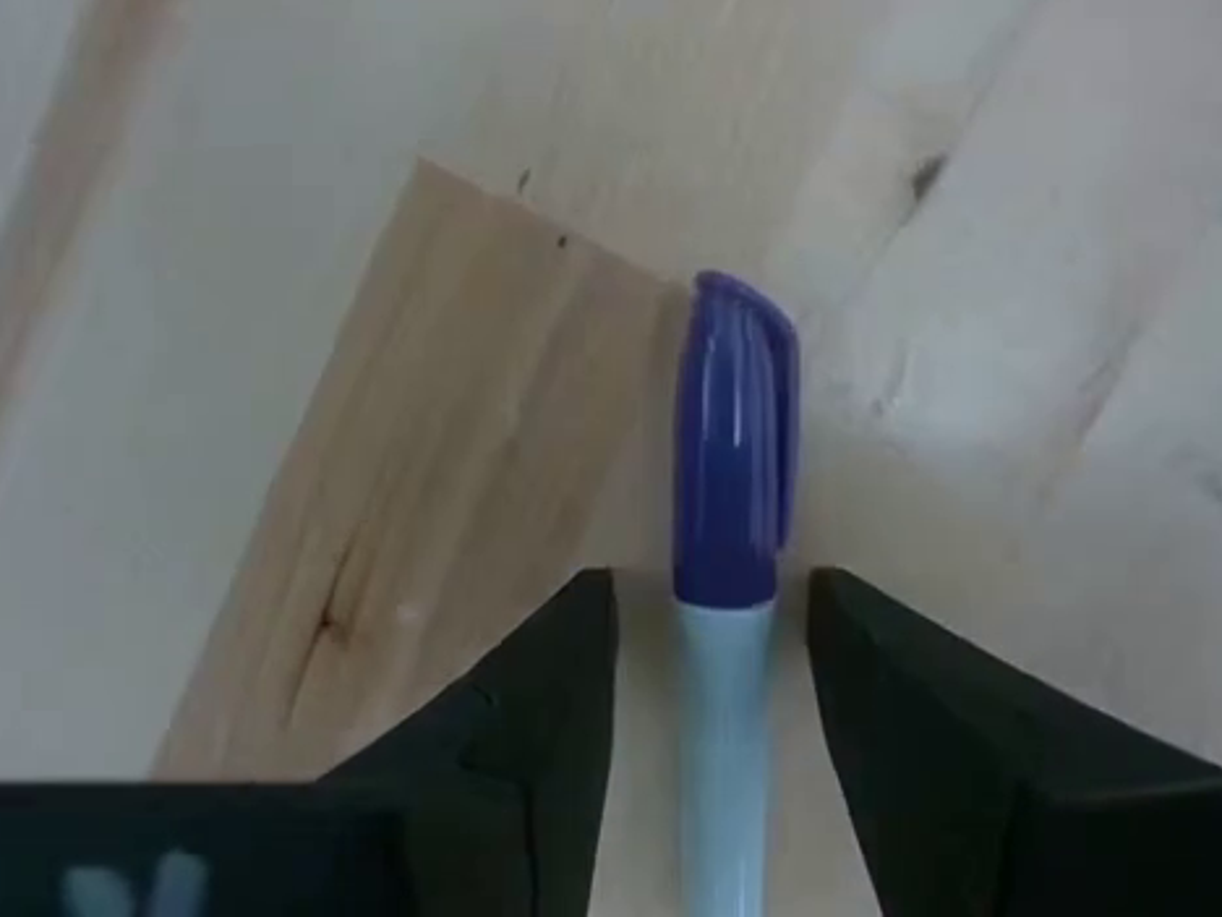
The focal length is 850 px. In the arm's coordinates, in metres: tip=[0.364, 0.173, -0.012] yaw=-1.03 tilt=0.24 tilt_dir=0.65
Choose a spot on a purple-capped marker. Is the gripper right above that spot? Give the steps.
Purple-capped marker: pixel (735, 424)
Spot straight below the gripper: (711, 594)
Gap right in the image ~ 0.001 m
Gap up in the image ~ 0.024 m
Image right, in the arm's axes = (cos(yaw), sin(yaw)) = (cos(-1.03), sin(-1.03)) = (0.515, -0.857)
Image up, in the arm's axes = (-sin(yaw), cos(yaw)) = (0.857, 0.515)
Move = gap right * image right + gap up * image up = 0.001 * (0.515, -0.857) + 0.024 * (0.857, 0.515) = (0.021, 0.012) m
Goal = tip + move = (0.364, 0.173) + (0.021, 0.012) = (0.385, 0.185) m
Distance to move = sqrt(0.021**2 + 0.012**2) = 0.024 m
Lined up (within 0.02 m)? 0.024 >= 0.02, so no
